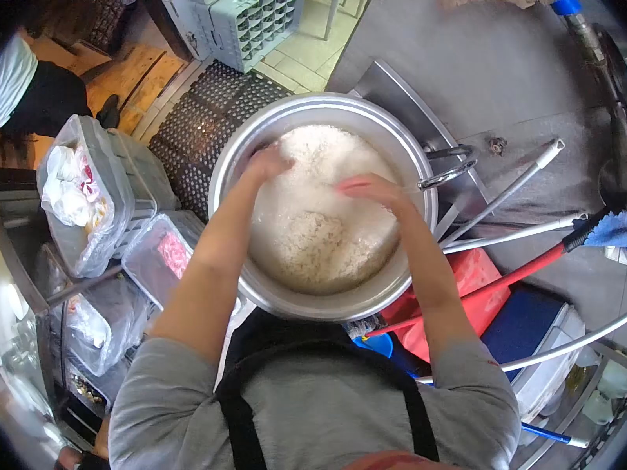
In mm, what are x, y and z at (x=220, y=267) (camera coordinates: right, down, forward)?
(-108, 37, 263)

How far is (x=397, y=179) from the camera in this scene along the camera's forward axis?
0.543 m

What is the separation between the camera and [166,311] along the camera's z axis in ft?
0.655

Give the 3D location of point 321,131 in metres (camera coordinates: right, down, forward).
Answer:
(0.017, -0.233, 0.507)

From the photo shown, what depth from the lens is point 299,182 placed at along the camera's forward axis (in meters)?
0.496

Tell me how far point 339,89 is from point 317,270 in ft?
1.752

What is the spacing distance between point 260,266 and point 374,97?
52.0 centimetres

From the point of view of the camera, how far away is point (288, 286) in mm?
536

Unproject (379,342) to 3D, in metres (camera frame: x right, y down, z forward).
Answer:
(0.313, 0.514, 1.043)

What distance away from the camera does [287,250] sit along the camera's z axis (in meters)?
0.506

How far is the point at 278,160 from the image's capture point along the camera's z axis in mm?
454

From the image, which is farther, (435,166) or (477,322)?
(477,322)

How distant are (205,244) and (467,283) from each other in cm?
86.1

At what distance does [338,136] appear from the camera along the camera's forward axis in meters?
0.519

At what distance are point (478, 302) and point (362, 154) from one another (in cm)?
71.9

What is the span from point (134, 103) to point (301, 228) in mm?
1381

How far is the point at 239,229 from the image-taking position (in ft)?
1.018

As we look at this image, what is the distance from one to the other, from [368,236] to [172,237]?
2.963ft

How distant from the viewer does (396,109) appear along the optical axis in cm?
52.6
